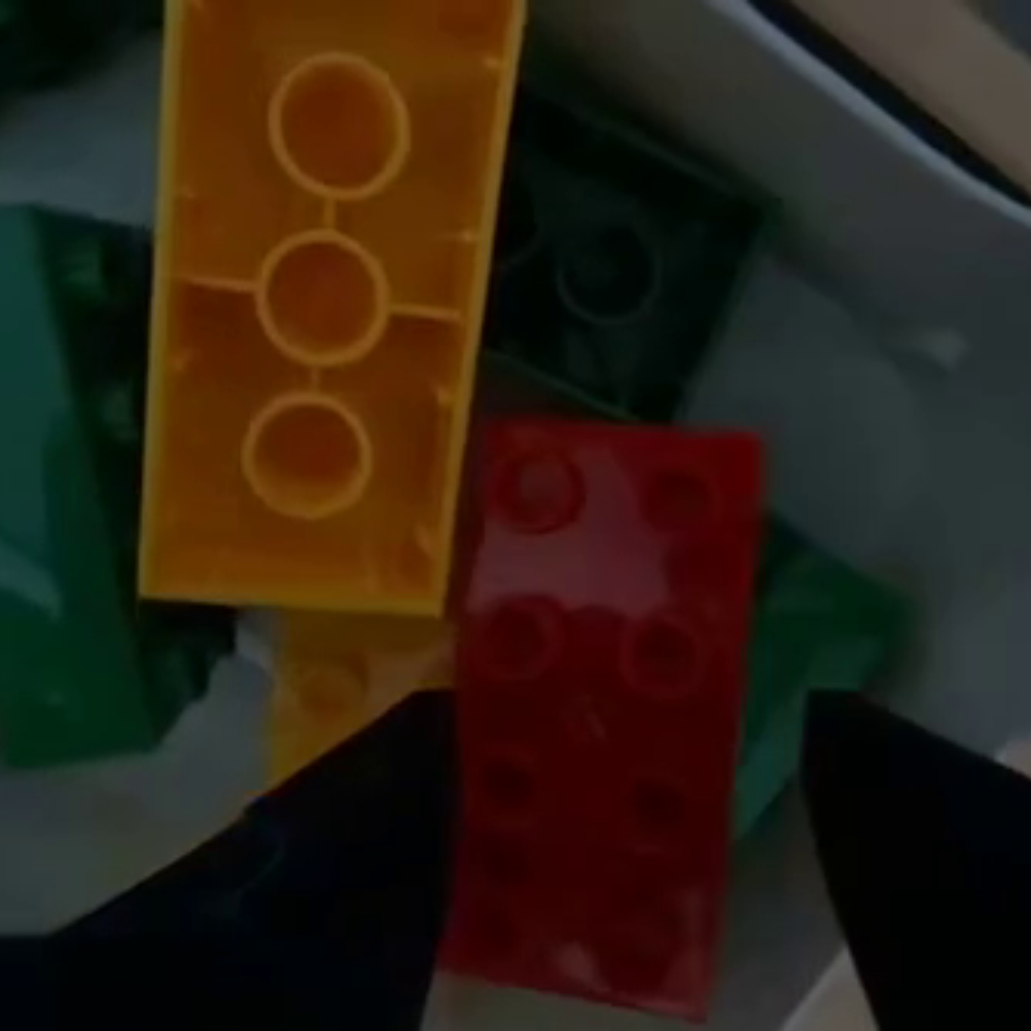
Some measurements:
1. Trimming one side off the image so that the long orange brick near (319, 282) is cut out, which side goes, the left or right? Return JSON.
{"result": "left"}
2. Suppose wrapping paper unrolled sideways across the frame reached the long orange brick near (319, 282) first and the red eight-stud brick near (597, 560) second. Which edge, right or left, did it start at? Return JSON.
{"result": "left"}
